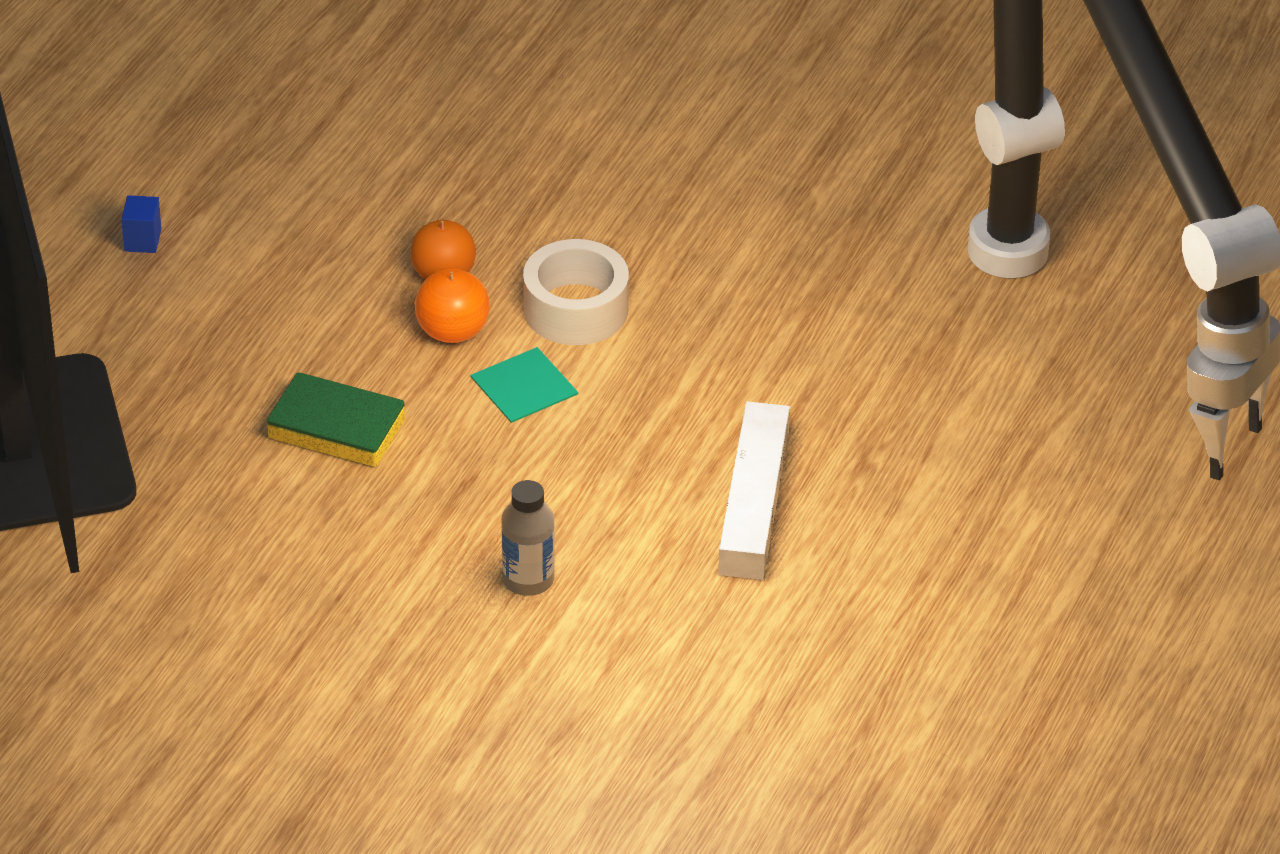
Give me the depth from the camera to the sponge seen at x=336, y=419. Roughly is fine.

The sponge seen at x=336, y=419 sits about 14 ft away.

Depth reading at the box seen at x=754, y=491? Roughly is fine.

Depth: 13 ft.

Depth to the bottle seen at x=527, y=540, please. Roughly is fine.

Roughly 13 ft.

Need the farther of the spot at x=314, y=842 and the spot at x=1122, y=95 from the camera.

The spot at x=1122, y=95 is deeper.

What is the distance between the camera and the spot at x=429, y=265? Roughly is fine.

Its depth is about 14 ft.

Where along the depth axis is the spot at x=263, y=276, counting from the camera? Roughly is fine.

I'd say 14 ft.

